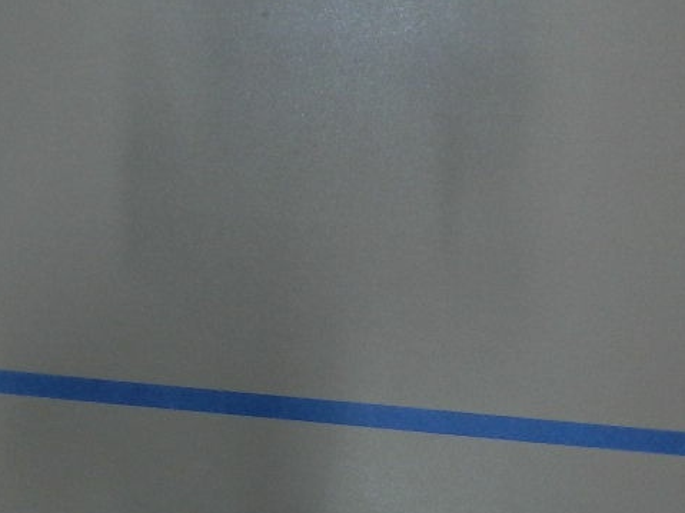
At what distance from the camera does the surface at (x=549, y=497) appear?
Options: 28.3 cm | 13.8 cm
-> 28.3 cm
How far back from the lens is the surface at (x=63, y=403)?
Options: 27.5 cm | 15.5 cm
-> 27.5 cm
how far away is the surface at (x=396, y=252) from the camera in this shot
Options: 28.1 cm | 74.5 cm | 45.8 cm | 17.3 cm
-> 28.1 cm
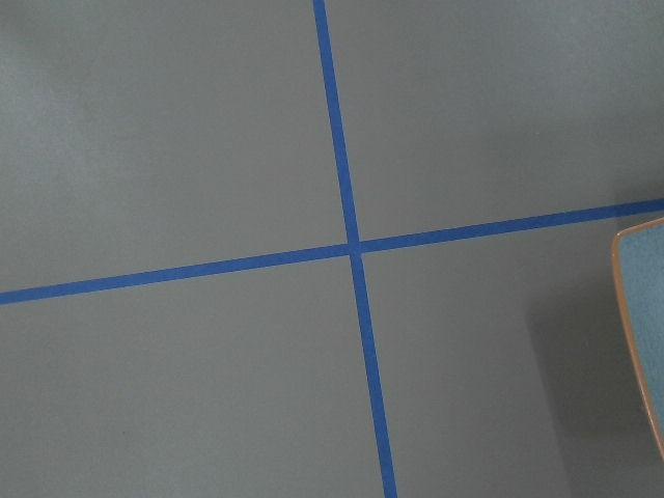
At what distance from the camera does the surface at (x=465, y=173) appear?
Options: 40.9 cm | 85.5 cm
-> 40.9 cm
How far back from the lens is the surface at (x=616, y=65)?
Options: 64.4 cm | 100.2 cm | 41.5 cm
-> 41.5 cm
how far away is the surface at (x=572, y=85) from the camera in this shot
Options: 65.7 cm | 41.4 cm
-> 41.4 cm
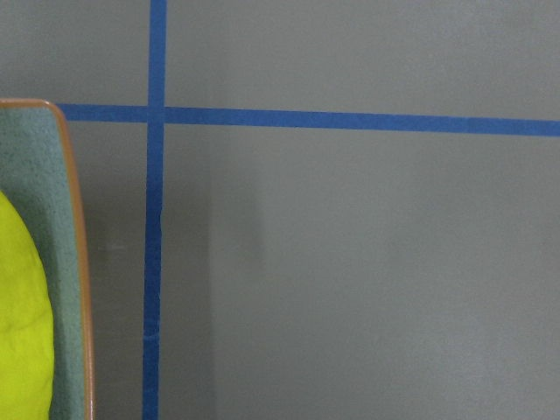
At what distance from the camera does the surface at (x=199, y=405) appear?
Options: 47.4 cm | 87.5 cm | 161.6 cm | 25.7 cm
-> 25.7 cm
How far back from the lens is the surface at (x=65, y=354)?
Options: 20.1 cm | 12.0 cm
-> 20.1 cm
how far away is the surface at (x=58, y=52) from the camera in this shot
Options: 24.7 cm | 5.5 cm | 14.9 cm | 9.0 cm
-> 24.7 cm
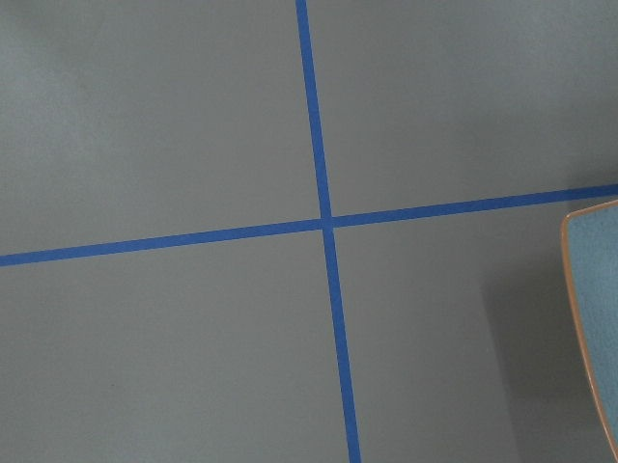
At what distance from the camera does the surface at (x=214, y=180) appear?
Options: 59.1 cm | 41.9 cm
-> 41.9 cm
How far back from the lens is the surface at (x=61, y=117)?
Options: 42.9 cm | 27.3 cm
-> 42.9 cm
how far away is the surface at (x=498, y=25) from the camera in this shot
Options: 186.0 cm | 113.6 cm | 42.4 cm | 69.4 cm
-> 42.4 cm
